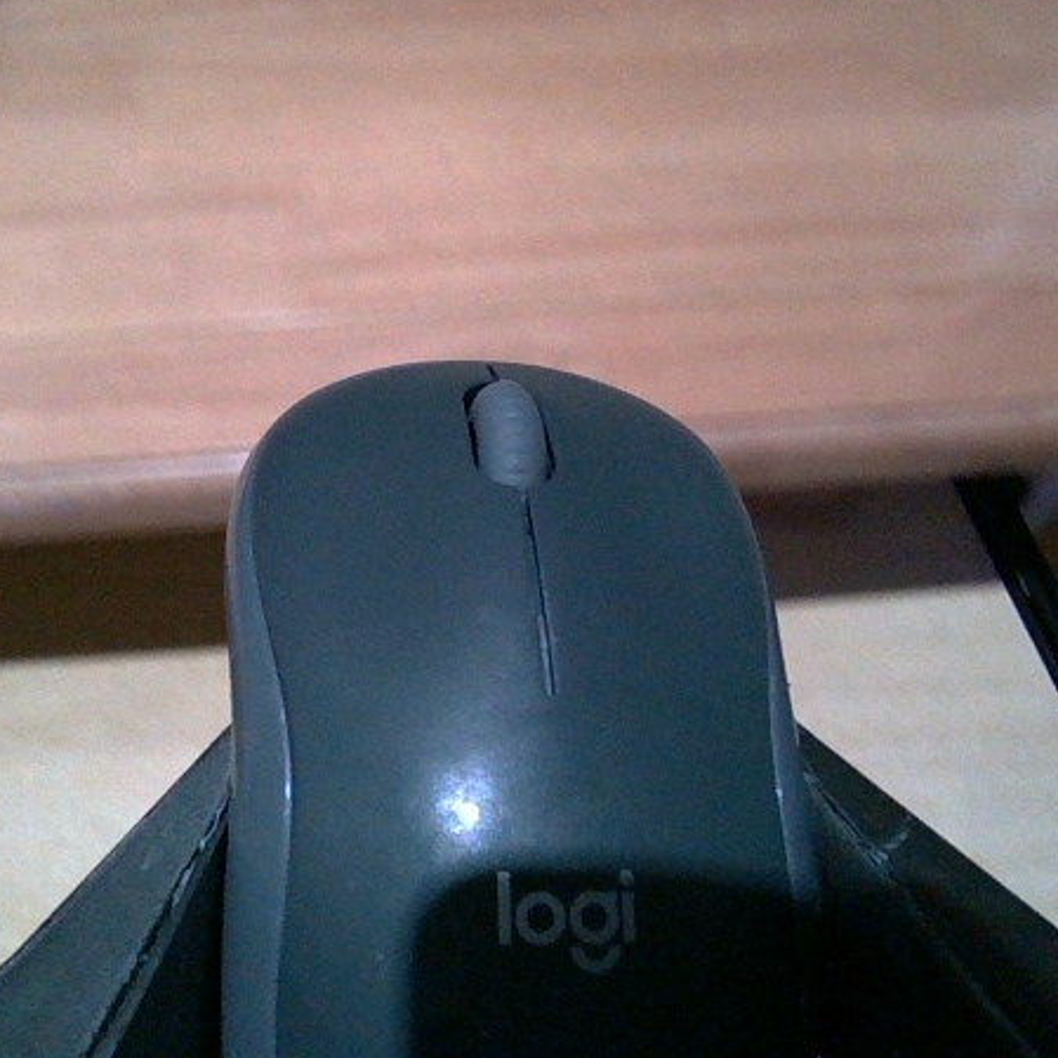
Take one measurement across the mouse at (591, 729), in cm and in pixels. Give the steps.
Actual span ~ 4.9 cm
Endpoints: (234, 729), (795, 729)
Span in pixels = 795 - 234 = 561 px
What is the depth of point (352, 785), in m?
0.074
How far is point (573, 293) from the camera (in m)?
0.246
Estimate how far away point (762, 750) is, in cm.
8.1
